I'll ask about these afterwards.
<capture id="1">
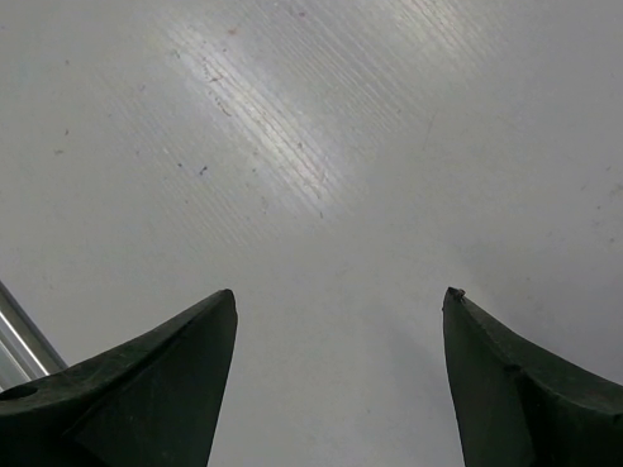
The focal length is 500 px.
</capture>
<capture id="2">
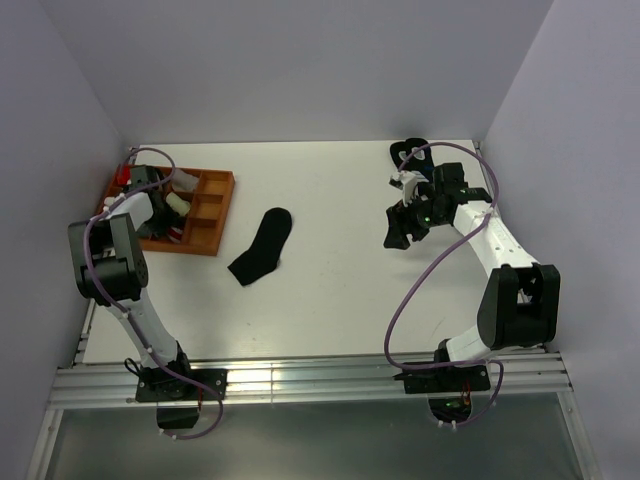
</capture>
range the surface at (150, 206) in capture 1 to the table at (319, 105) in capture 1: 126 millimeters
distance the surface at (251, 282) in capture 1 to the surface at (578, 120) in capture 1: 193 millimeters
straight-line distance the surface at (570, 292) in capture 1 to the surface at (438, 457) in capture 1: 116 millimeters
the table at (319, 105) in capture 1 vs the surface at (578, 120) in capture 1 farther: The table at (319, 105) in capture 1
